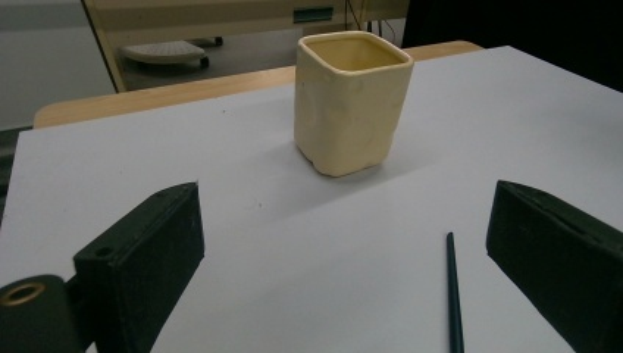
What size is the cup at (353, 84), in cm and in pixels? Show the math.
Physical span ≈ 13.3 cm
Opposite edges: (350, 172), (356, 31)
Span in pixels = √((356 - 350)² + (172 - 31)²) = 141 px
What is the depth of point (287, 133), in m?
0.361
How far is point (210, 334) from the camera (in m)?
0.197
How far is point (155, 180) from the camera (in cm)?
29.3
